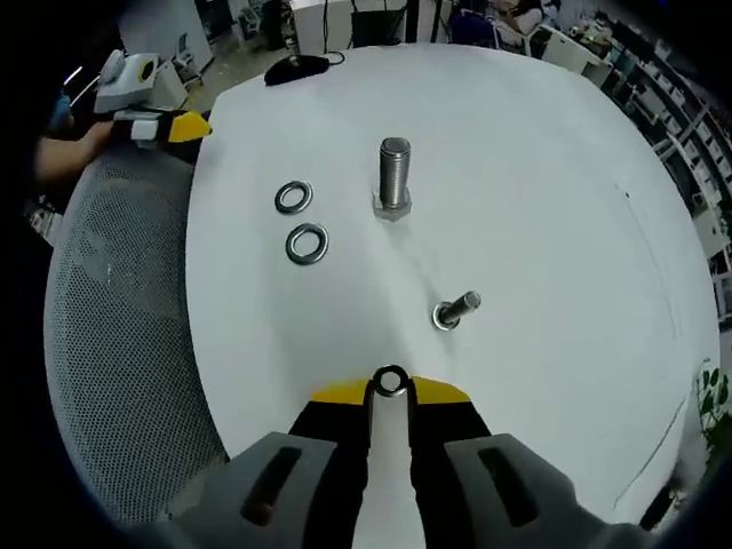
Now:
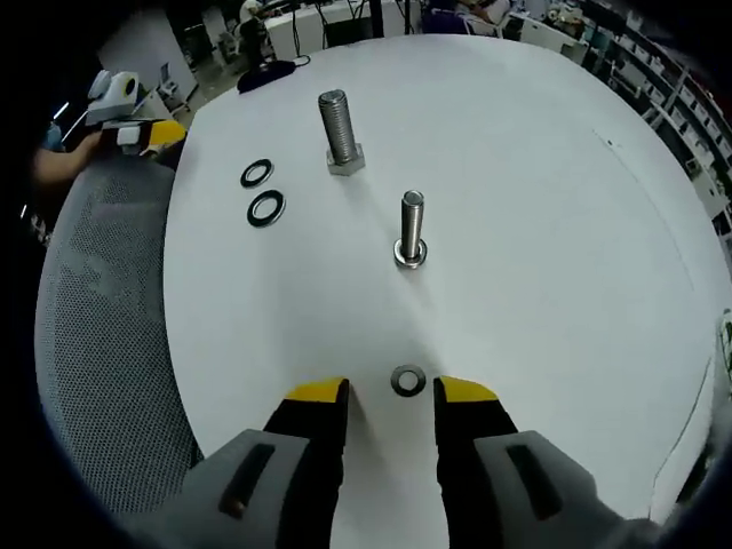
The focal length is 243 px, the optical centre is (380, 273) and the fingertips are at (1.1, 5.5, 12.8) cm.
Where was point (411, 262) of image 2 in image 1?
[445, 326]
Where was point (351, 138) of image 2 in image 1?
[403, 188]
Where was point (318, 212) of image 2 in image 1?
[362, 257]
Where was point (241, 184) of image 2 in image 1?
[275, 207]
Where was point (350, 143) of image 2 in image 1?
[401, 192]
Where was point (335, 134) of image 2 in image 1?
[390, 183]
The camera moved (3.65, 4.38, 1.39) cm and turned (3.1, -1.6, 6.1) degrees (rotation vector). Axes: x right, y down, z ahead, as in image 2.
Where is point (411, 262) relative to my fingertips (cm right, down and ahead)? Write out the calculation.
In image 1: (445, 326)
Lens distortion: small
With the camera's turn undone = (445, 326) rotated by (-3.1, 1.6, -6.1) degrees = (459, 333)
Disparity in y = 333 - 262 = 71 px
Pixels from centre = 333 - 273 = 60 px
Depth = (focal length * move down - pixels from centre * move ahead) / disparity = (243 * 4.38 - 60 * 1.39) / 71 = (1064.34 - 83.4) / 71 = 980.94 / 71 = 13.8 cm
Right of the camera = (x - centre x) * depth / focal length = (411 - 380) * 13.8 / 243 = 1.8 cm
Down from the camera = (y - centre y) * depth / focal length = (262 - 273) * 13.8 / 243 = -0.6 cm
Offset = (right, down, depth) - fingertips = (1.8, -0.6, 13.8) - (1.1, 5.5, 12.8) = (0.7, -6.1, 1.0) cm
Between the fingers? no
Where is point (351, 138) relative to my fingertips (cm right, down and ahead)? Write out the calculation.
In image 1: (403, 188)
Lens distortion: too large to triangulate
Depth ≈ 15.9 cm
Right of the camera ≈ -2.1 cm
Down from the camera ≈ -10.0 cm
Offset = (right, down, depth) - fingertips = (-2.1, -10.0, 15.9) - (1.1, 5.5, 12.8) = (-3.2, -15.5, 3.1) cm
Between the fingers? no
